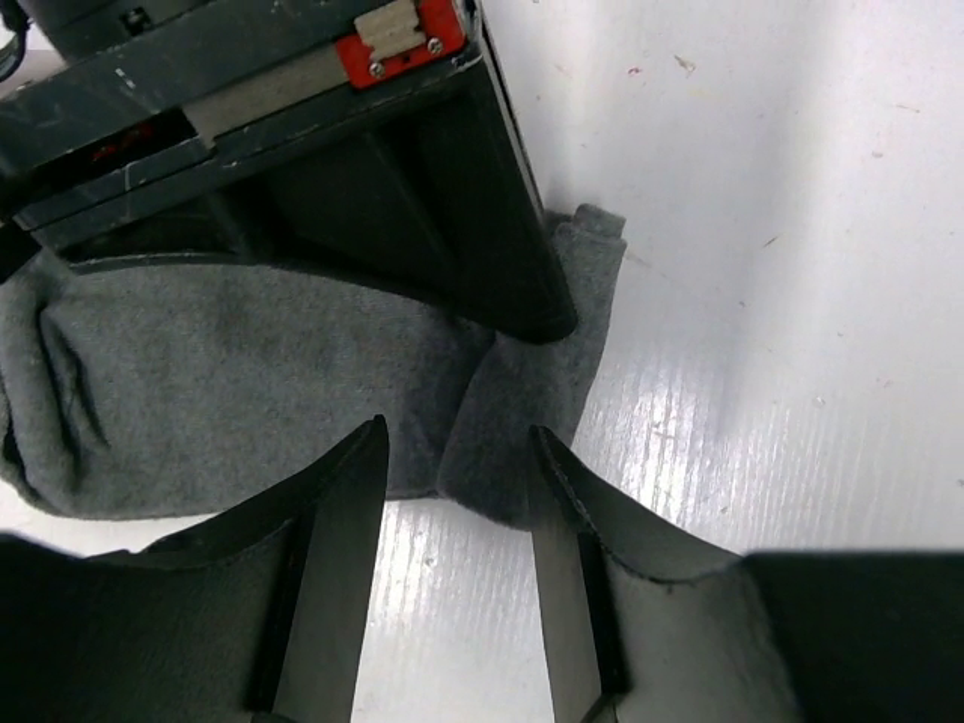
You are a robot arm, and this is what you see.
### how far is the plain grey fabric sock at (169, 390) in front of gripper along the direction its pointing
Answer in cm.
3.1 cm

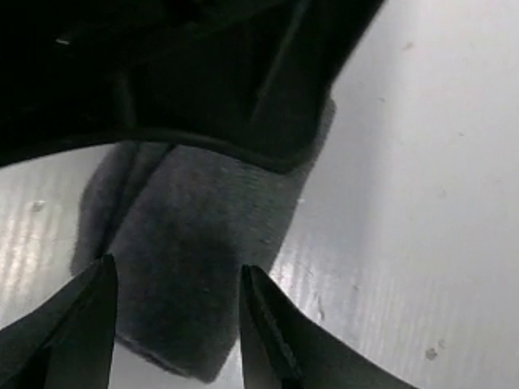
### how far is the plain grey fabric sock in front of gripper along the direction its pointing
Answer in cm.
2.6 cm

